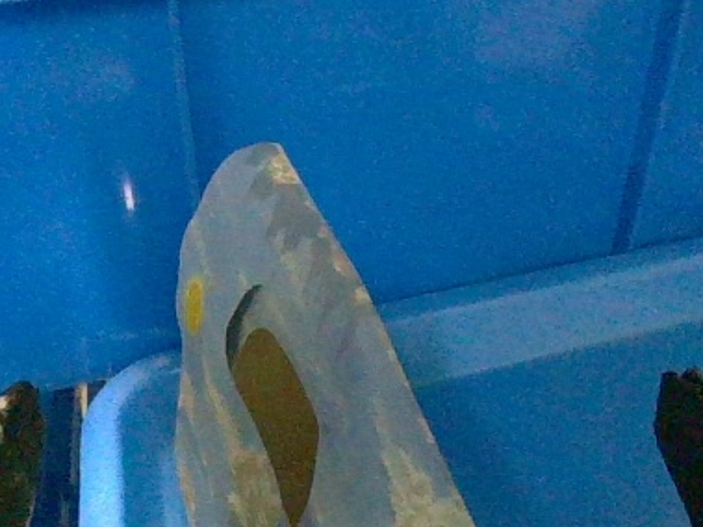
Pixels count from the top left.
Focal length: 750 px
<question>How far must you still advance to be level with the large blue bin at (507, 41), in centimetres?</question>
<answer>Approximately 19.5 cm</answer>
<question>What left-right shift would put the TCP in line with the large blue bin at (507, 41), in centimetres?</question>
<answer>7.2 cm to the right</answer>
